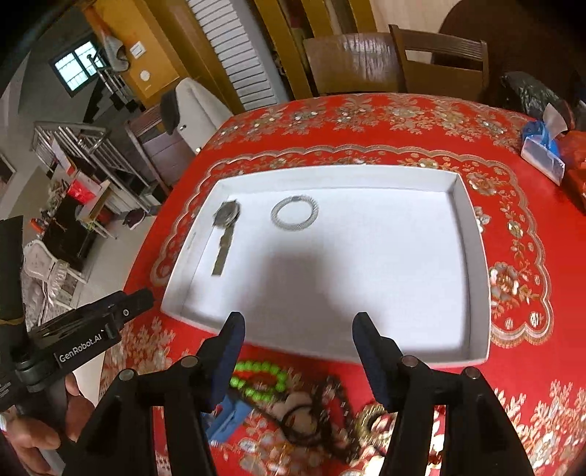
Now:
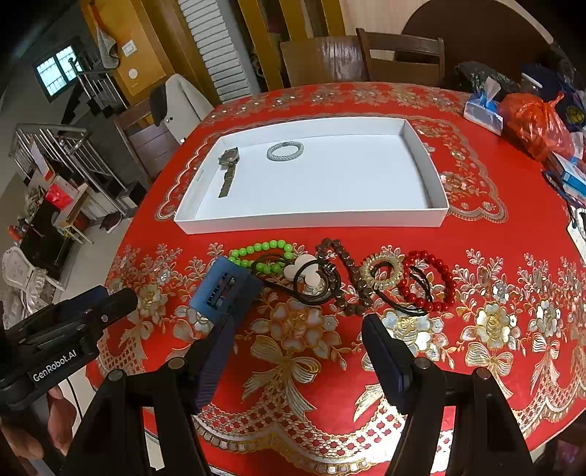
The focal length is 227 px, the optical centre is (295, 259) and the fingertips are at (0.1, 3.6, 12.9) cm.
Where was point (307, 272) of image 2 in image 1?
[298, 413]
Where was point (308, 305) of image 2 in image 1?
[295, 443]
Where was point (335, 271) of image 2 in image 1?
[327, 420]
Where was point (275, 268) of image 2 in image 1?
[265, 399]
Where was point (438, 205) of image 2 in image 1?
[477, 338]
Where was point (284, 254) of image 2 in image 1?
[277, 384]
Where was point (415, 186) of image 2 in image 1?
[457, 291]
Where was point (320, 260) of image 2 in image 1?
[314, 403]
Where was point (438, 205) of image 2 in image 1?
[476, 338]
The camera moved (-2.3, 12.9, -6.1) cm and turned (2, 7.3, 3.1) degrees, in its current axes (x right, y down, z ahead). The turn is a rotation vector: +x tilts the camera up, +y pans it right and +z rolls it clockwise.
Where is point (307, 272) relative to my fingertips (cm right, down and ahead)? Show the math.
Match in image 1: (298, 413)
Lens distortion: too large to triangulate
Estimated depth: about 22.2 cm
Right of the camera = (x - centre x) * depth / focal length = (307 - 295) * 22.2 / 227 = 1.2 cm
Down from the camera = (y - centre y) * depth / focal length = (272 - 259) * 22.2 / 227 = 1.3 cm
Offset = (right, down, depth) - fingertips = (1.2, 1.3, 22.2) - (0.1, 3.6, 12.9) = (1.1, -2.3, 9.3) cm
Would the fingertips close on that exact spot? no
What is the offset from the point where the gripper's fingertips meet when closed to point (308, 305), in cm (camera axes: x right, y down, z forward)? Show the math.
Match in image 1: (295, 443)
Lens distortion: too large to triangulate
Estimated depth: about 21.0 cm
Right of the camera = (x - centre x) * depth / focal length = (308 - 295) * 21.0 / 227 = 1.2 cm
Down from the camera = (y - centre y) * depth / focal length = (305 - 259) * 21.0 / 227 = 4.3 cm
Offset = (right, down, depth) - fingertips = (1.2, 4.3, 21.0) - (0.1, 3.6, 12.9) = (1.1, 0.7, 8.1) cm
Would the fingertips close on that exact spot? no
